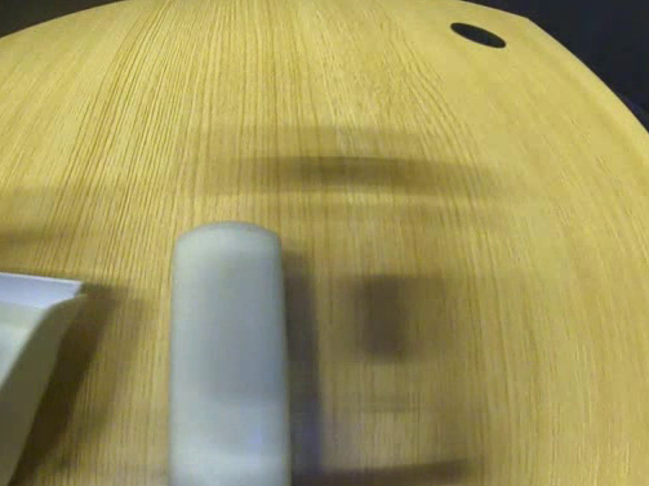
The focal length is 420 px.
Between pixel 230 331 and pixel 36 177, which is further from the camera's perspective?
pixel 36 177

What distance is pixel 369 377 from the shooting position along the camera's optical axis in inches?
6.51

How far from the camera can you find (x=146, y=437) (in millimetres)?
141

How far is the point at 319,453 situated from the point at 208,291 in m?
0.087

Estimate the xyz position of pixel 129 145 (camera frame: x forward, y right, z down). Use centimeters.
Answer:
(22.9, -11.3, -7.4)

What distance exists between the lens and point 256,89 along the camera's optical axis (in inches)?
10.30

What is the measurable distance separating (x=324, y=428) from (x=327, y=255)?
8.8cm

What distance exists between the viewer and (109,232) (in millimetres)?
194

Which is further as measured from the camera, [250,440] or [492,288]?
[492,288]

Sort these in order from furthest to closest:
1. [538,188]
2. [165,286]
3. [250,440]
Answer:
[538,188] → [165,286] → [250,440]

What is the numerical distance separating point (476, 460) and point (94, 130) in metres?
0.304

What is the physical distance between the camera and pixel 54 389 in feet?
0.479

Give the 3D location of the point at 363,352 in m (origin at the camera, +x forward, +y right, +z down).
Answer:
(0.171, 0.018, 0.052)

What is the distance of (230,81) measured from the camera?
0.873 feet

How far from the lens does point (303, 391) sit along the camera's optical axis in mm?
159

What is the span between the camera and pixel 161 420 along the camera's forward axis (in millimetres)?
146

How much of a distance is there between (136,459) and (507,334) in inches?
7.18

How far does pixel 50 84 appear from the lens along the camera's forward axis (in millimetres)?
273

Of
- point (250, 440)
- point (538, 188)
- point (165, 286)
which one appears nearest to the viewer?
point (250, 440)

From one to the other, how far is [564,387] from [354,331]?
11.5 centimetres

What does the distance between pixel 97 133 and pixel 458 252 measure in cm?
23.0

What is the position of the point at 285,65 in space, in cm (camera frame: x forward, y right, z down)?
(28.1, -1.9, -15.1)

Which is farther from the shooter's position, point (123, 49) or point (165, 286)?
point (123, 49)
